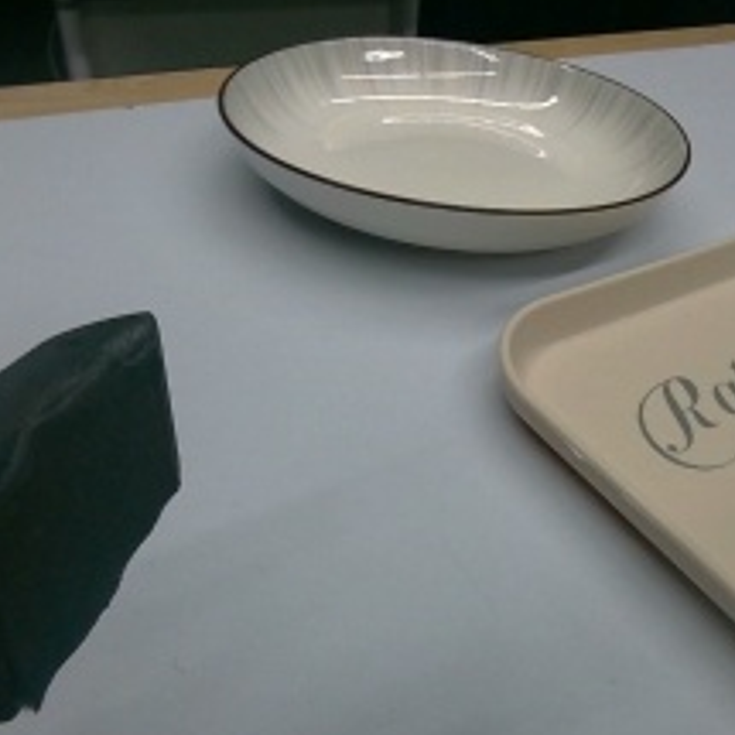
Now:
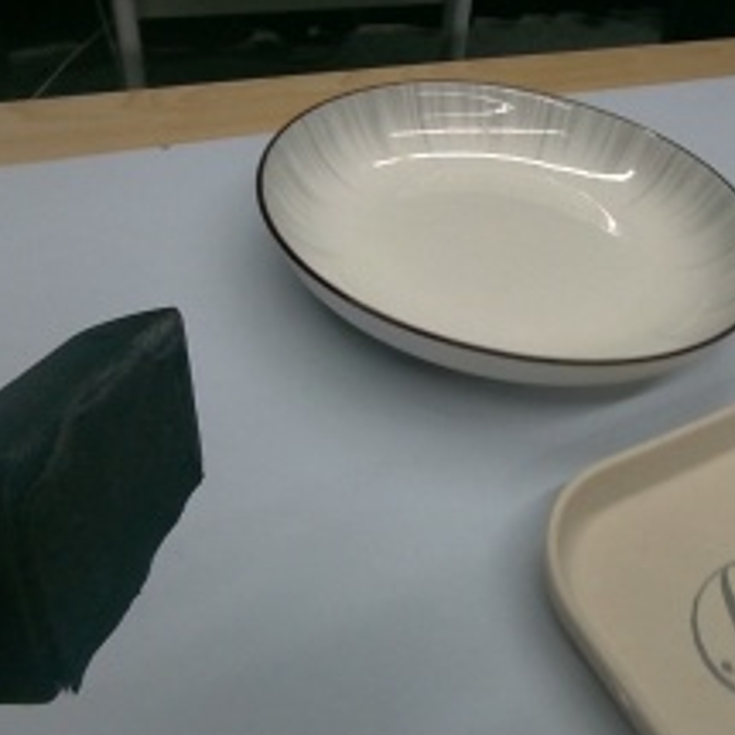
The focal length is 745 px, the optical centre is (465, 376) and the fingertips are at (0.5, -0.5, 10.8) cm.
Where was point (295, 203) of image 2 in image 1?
[256, 128]
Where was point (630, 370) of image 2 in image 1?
[571, 224]
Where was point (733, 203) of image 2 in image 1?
[656, 116]
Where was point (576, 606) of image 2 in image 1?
[531, 400]
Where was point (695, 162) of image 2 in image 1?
[621, 88]
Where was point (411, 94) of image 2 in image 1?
[356, 47]
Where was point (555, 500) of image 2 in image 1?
[507, 322]
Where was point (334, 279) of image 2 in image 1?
[295, 164]
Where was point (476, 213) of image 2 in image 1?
[424, 147]
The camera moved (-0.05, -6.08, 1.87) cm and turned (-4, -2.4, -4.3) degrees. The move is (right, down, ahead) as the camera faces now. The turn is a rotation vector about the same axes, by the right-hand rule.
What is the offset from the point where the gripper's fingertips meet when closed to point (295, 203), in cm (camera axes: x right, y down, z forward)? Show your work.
In image 1: (256, 128)
Lens distortion: small
Without the rotation = (256, 128) rotated by (4, 2.4, 4.3) degrees = (306, 58)
Shift in y = 58 - 203 = -145 px
Pixels from centre = 58 - 376 = -318 px
Depth = (focal length * move down - pixels from centre * move ahead) / shift = (745 * (-6.08) - (-318) * 1.87) / (-145) = (-4529.6 - (-594.66)) / (-145) = -3934.94 / (-145) = 27.1 cm
Right of the camera = (x - centre x) * depth / focal length = (295 - 465) * 27.1 / 745 = -6.2 cm
Down from the camera = (y - centre y) * depth / focal length = (203 - 376) * 27.1 / 745 = -6.3 cm
Offset = (right, down, depth) - fingertips = (-6.2, -6.3, 27.1) - (0.5, -0.5, 10.8) = (-6.7, -5.8, 16.3) cm
Would closing now pinch that exact spot? no
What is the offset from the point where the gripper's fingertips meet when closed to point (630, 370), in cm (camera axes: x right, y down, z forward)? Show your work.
In image 1: (571, 224)
Lens distortion: small
Without the rotation = (571, 224) rotated by (4, 2.4, 4.3) degrees = (618, 178)
Shift in y = 178 - 370 = -192 px
Pixels from centre = 178 - 376 = -198 px
Depth = (focal length * move down - pixels from centre * move ahead) / shift = (745 * (-6.08) - (-198) * 1.87) / (-192) = (-4529.6 - (-370.26)) / (-192) = -4159.34 / (-192) = 21.7 cm
Right of the camera = (x - centre x) * depth / focal length = (630 - 465) * 21.7 / 745 = 4.8 cm
Down from the camera = (y - centre y) * depth / focal length = (370 - 376) * 21.7 / 745 = -0.2 cm
Offset = (right, down, depth) - fingertips = (4.8, -0.2, 21.7) - (0.5, -0.5, 10.8) = (4.3, 0.3, 10.9) cm
Would closing now pinch that exact spot? no
